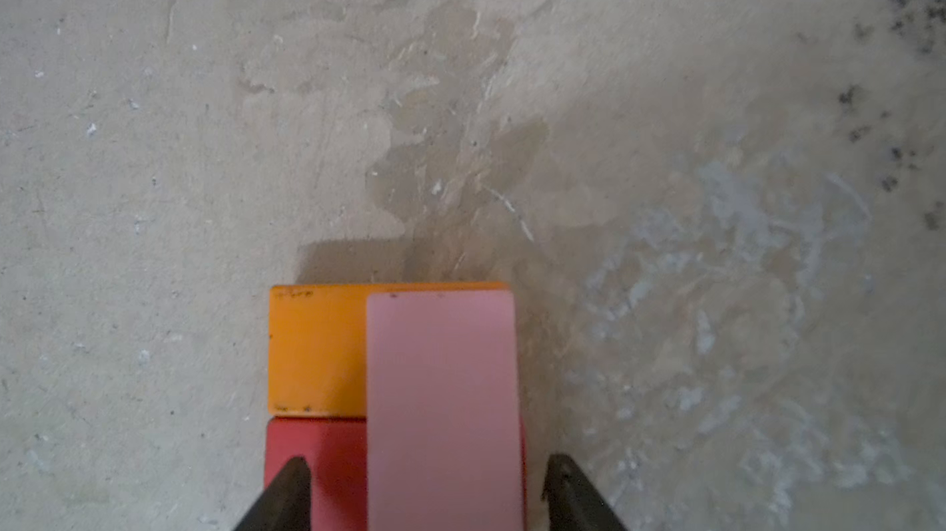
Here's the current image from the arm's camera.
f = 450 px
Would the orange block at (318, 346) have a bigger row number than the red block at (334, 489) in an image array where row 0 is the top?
no
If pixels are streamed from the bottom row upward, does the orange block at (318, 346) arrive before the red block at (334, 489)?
no
